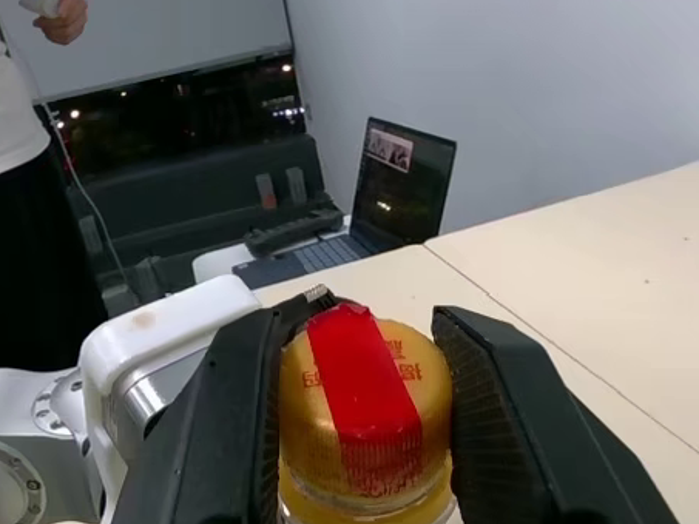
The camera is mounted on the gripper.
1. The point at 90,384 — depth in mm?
136 mm.
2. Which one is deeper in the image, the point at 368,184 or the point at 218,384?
The point at 368,184.
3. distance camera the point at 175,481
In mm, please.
60 mm.
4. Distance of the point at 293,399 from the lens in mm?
84 mm.
